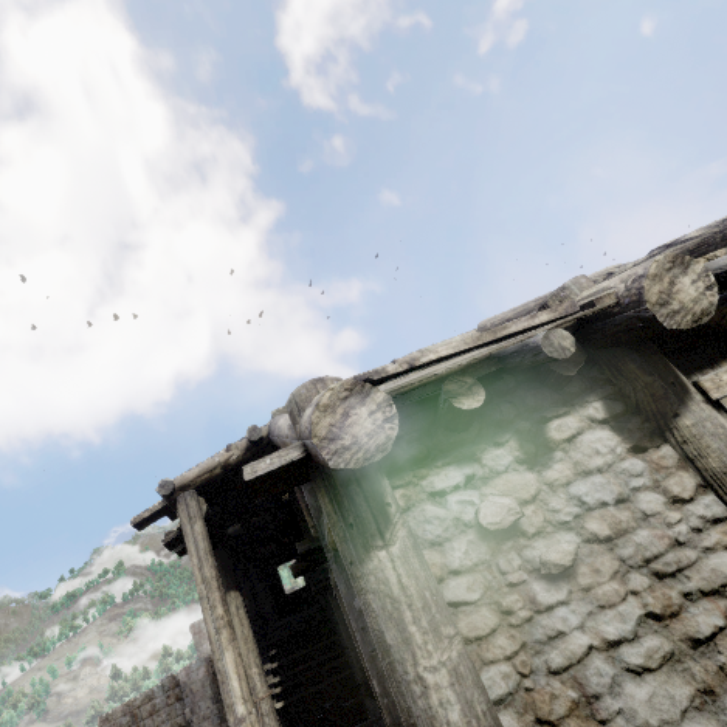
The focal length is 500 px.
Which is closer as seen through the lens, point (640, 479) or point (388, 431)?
point (388, 431)

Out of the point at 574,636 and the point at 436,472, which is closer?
the point at 574,636

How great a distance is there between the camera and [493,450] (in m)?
3.89

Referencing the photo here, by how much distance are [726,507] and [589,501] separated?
0.90 m

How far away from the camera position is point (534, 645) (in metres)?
3.05

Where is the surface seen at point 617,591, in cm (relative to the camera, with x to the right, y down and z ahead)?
(164, 150, 329)

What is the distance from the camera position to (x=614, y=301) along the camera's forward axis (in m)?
4.00

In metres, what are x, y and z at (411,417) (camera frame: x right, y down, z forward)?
(0.37, 0.45, 4.03)

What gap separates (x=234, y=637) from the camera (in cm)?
734

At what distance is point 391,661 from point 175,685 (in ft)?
64.7

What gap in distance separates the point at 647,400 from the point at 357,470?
7.69 ft

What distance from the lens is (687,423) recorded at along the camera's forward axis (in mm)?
3918

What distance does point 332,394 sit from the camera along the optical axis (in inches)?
122

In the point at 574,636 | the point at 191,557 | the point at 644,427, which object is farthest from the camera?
the point at 191,557

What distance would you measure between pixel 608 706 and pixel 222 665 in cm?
604

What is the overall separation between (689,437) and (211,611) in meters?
6.89

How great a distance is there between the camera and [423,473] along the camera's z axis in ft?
12.3

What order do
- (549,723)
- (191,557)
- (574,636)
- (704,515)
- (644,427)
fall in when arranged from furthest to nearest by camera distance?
(191,557) > (644,427) > (704,515) > (574,636) > (549,723)

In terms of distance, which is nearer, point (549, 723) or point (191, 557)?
point (549, 723)

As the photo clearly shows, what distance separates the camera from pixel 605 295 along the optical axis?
4.04 m

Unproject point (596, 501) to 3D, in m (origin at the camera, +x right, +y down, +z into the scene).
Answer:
(1.65, 1.01, 3.68)

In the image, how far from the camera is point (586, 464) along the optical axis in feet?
12.6

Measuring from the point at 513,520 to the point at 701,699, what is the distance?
1.37 meters
